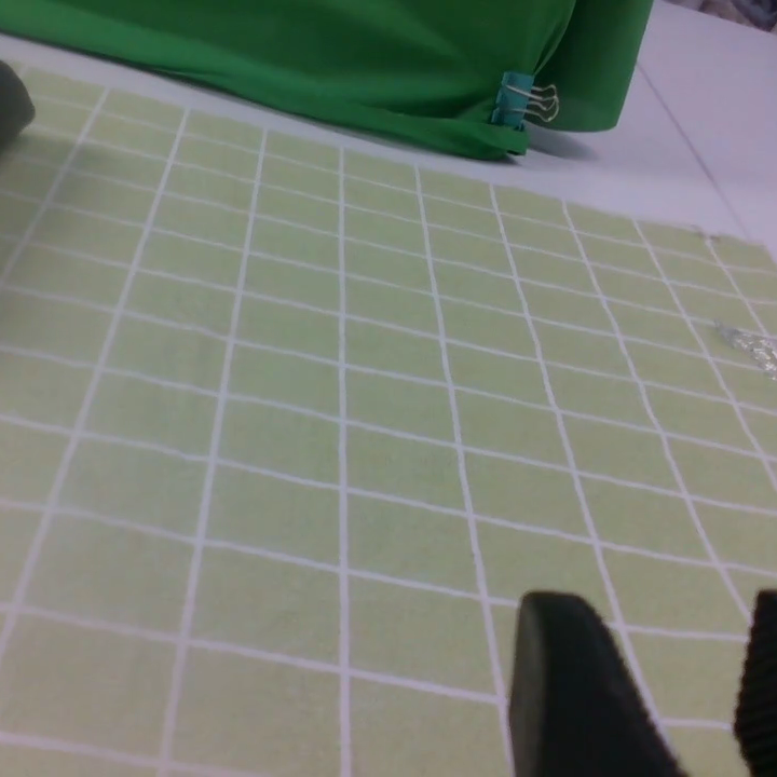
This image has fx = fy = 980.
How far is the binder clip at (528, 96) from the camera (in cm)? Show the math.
True size ≈ 3.3 cm
Edges: (520, 129), (533, 77)
Size in the image = √((533 - 520)² + (129 - 77)²) = 54 px
Distance = focal length × true size / size in the image = 980 × 3.3 / 54 = 59.9 cm
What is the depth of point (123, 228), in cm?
44.9
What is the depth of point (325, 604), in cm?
28.5
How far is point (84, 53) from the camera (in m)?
0.63
